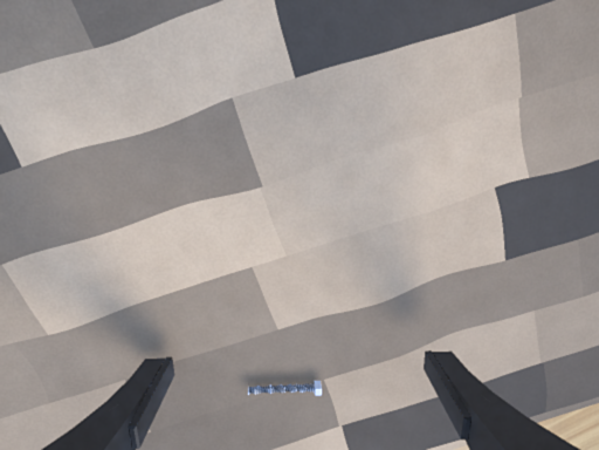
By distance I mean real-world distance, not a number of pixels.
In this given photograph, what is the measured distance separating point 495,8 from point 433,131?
1.39 inches

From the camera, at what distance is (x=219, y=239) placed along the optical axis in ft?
0.354

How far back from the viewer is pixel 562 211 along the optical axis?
0.379 feet

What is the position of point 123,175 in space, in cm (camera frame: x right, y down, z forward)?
(-5.0, -1.4, 10.0)

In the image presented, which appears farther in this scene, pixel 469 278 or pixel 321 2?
pixel 469 278

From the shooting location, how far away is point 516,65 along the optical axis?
0.331 feet

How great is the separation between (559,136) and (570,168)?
1.1cm

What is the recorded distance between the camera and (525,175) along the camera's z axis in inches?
4.36

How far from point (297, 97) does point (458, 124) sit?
0.158 ft

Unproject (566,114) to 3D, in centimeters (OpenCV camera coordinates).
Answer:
(8.1, -3.3, 10.6)

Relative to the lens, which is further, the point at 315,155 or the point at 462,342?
the point at 462,342

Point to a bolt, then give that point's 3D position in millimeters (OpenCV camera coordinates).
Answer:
(288, 388), at (-4, 57, 122)

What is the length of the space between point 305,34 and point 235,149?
0.118 feet

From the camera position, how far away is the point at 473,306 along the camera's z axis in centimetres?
12.3

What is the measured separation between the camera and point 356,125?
0.102m

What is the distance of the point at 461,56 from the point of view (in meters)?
0.099

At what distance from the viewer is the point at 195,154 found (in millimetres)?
100
